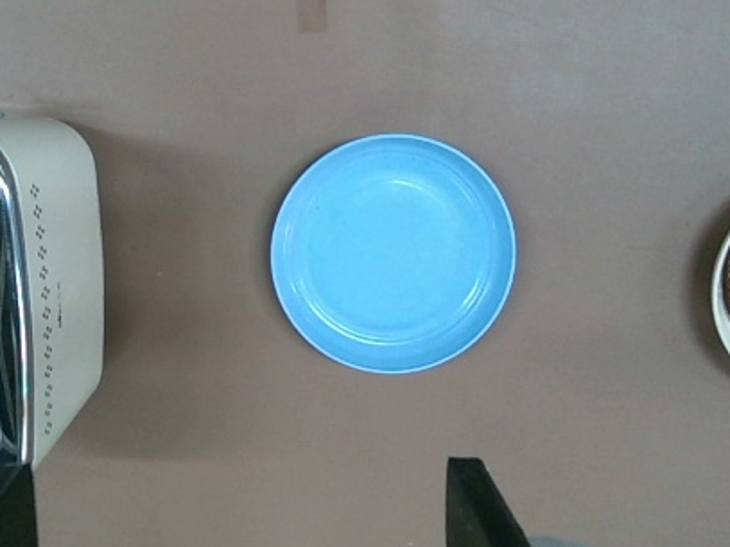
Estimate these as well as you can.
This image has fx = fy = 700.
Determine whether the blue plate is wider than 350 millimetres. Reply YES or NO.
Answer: NO.
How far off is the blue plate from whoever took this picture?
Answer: 578 millimetres.
